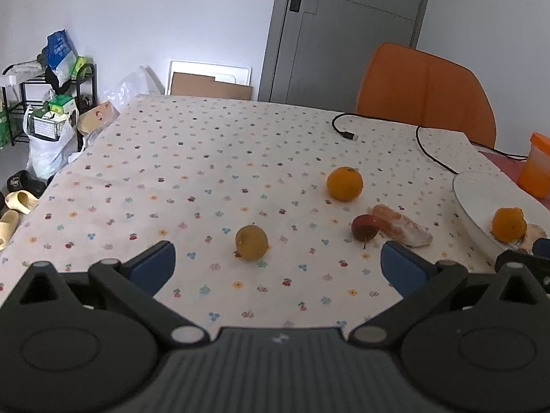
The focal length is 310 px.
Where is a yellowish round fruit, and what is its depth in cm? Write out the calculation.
Position in the image: (252, 242)
Endpoints: (252, 224), (252, 261)
Size in the image = 261 - 224 = 37 px
Actual size ≈ 2.9 cm
Distance from the camera = focal length × actual size / size in the image = 310 × 2.9 / 37 = 24.3 cm
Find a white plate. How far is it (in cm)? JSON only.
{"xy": [472, 189], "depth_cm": 36.4}
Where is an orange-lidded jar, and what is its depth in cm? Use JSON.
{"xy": [543, 164], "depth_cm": 44.3}
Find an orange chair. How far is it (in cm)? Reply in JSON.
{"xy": [426, 95], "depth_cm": 81.4}
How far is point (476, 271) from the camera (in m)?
0.260
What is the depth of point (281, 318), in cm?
19.7
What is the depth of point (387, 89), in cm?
75.2
